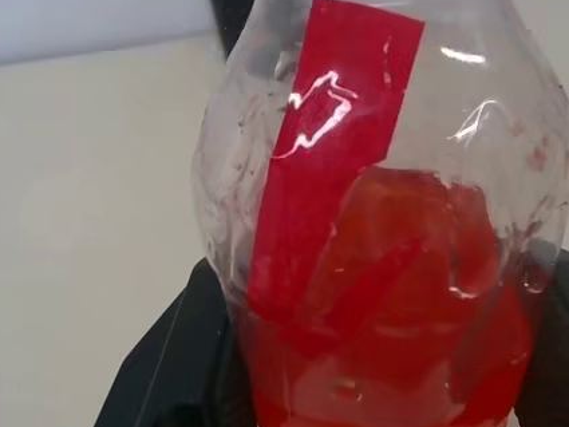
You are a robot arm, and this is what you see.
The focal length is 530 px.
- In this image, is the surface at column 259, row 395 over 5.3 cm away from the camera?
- Yes
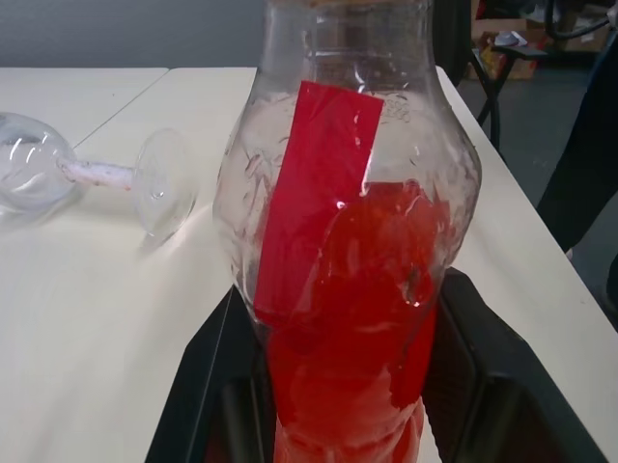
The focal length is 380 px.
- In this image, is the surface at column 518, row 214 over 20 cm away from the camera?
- Yes
